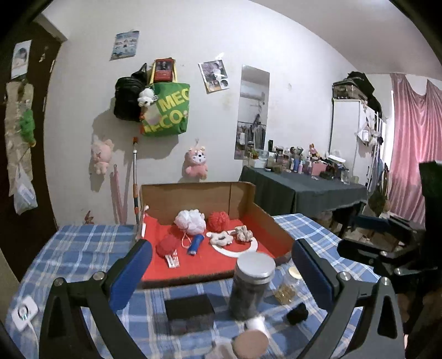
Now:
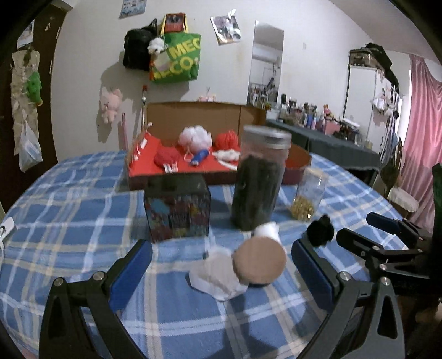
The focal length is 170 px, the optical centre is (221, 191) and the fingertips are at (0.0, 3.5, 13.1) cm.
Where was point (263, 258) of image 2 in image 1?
[253, 346]
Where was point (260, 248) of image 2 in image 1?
[251, 339]
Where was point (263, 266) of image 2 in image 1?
[254, 350]
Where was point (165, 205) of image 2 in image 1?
[183, 322]
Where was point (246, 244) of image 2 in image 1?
[241, 336]
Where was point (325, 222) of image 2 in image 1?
[301, 310]
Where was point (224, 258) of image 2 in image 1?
[226, 345]
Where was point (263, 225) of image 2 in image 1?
[253, 319]
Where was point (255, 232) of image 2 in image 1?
[247, 324]
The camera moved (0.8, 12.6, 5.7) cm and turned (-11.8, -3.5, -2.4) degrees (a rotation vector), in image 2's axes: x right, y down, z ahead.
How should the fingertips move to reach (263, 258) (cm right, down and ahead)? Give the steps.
Same point in image 1: (253, 346)
Lens distortion: too large to triangulate
Depth by eye ≈ 16.0 cm
Right of the camera ≈ 4.3 cm
Down from the camera ≈ 6.8 cm
Offset = (right, down, depth) − fingertips = (4.3, 6.8, 16.0) − (0.0, 3.5, 13.1) = (4.3, 3.3, 2.9) cm
If I closed now, would that point be between the fingertips? no
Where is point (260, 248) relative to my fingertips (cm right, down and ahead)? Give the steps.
Same point in image 1: (251, 339)
Lens distortion: too large to triangulate
Depth by eye ≈ 16.9 cm
Right of the camera ≈ 4.1 cm
Down from the camera ≈ 6.0 cm
Offset = (right, down, depth) − fingertips = (4.1, 6.0, 16.9) − (0.0, 3.5, 13.1) = (4.1, 2.5, 3.8) cm
If I closed now, would that point be between the fingertips? no
